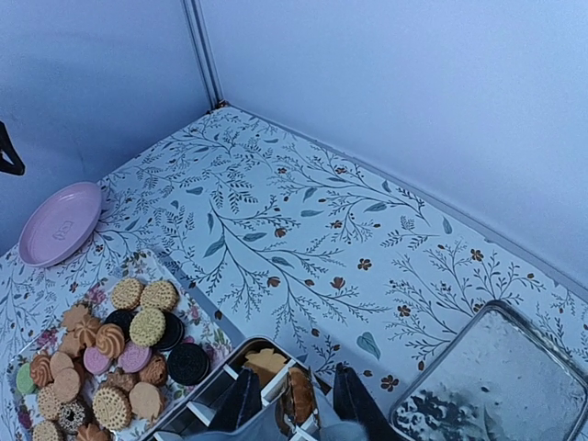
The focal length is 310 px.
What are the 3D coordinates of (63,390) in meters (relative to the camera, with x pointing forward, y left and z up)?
(0.248, 0.259, -0.192)

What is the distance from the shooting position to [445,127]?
0.356 m

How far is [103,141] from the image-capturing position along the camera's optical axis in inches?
23.05

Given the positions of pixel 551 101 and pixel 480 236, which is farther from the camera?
pixel 480 236

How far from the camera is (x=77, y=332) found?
0.297 m

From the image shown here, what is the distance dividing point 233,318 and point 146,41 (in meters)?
0.583

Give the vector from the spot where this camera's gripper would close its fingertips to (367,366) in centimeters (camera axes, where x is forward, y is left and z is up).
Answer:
(18.5, -6.9, -9.1)

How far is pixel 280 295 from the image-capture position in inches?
13.56

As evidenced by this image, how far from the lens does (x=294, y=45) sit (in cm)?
45.5

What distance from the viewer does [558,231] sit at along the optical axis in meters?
0.297

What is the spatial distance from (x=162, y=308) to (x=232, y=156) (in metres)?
0.299

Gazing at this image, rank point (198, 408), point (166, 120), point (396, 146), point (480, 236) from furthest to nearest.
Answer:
point (166, 120) → point (396, 146) → point (480, 236) → point (198, 408)

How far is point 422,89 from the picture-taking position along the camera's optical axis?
1.137ft

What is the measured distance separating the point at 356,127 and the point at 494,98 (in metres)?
0.228

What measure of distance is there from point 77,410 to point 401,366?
347 mm

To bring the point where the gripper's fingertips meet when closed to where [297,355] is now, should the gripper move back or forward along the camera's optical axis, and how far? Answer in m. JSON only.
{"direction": "forward", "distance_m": 0.202}

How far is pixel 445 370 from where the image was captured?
258 millimetres

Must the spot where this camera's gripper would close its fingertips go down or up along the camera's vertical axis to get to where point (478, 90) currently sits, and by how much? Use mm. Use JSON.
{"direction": "up", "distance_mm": 196}

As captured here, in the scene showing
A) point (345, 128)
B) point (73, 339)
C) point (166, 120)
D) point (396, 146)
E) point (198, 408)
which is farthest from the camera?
point (166, 120)

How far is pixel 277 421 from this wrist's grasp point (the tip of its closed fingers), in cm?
3.0

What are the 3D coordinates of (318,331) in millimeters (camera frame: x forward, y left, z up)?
(311, -24, -116)

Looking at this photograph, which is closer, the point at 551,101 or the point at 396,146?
the point at 551,101

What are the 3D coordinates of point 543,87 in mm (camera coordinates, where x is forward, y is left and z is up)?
(229, -252, 133)

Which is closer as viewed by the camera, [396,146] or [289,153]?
[396,146]

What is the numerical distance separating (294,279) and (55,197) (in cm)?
50.8

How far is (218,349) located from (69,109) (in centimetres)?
55.4

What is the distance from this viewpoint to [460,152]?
359mm
